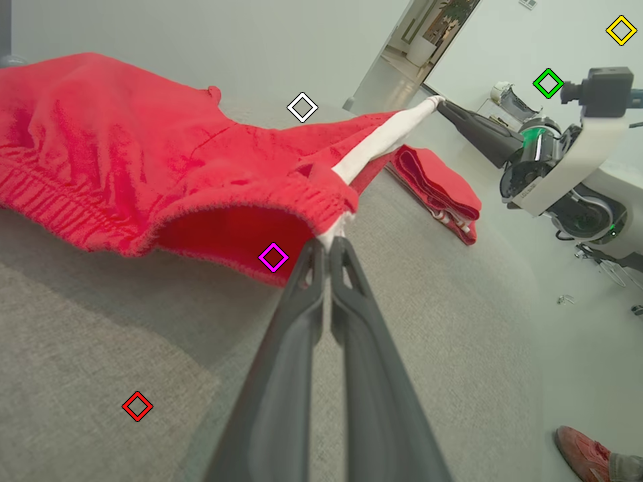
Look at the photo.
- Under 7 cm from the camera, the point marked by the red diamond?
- Nope
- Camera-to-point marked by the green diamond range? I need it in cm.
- Close to 301.4 cm.
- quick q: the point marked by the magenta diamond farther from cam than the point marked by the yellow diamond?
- Nope
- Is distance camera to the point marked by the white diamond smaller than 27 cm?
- Nope
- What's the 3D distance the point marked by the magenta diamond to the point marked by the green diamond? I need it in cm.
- They're about 389.6 cm apart.
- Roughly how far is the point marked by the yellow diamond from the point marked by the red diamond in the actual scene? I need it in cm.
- approx 402.6 cm
